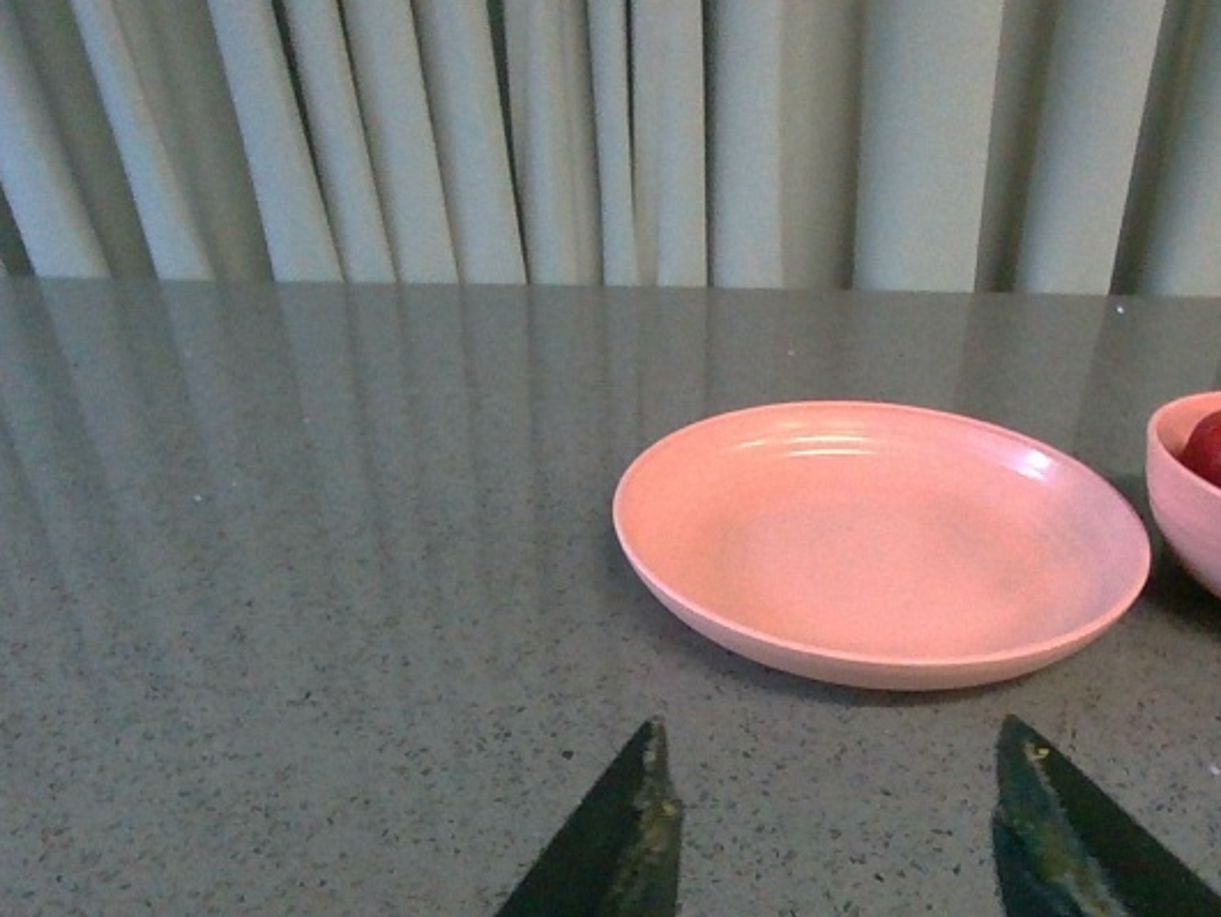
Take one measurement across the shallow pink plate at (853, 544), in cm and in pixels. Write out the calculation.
Real size ~ 18.3 cm
Opposite edges: (614, 514), (1145, 577)
Apparent size = sqrt((1145 - 614)**2 + (577 - 514)**2) = 535 px
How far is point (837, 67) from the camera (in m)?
0.667
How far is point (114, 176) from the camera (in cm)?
70.1
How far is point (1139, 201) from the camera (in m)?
0.716
